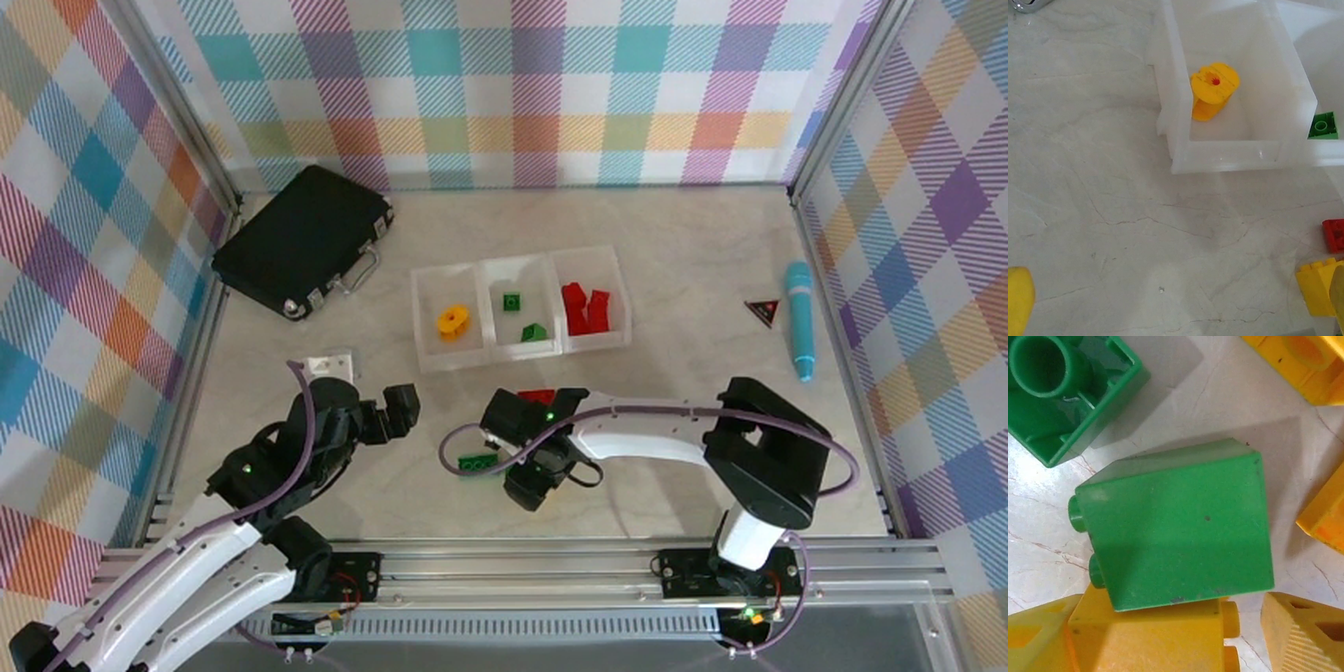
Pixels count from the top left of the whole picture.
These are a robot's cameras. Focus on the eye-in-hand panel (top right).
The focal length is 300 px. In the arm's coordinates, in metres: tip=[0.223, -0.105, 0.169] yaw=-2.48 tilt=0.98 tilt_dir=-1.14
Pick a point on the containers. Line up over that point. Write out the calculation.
Containers: at (1221, 155)
Spot straight below the gripper: (1115, 309)
Error right in the image ~ 0.075 m
Error up in the image ~ 0.123 m
Image right, in the arm's axes = (cos(yaw), sin(yaw)) = (cos(-2.48), sin(-2.48)) = (-0.789, -0.614)
Image up, in the arm's axes = (-sin(yaw), cos(yaw)) = (0.614, -0.789)
Move = error right * image right + error up * image up = 0.075 * (-0.789, -0.614) + 0.123 * (0.614, -0.789) = (0.016, -0.143) m
Target = tip + move = (0.223, -0.105) + (0.016, -0.143) = (0.239, -0.248) m
Length of the move = sqrt(0.016**2 + (-0.143)**2) = 0.144 m
Lined up before the move (within 0.02 m)? 0.144 >= 0.02, so no
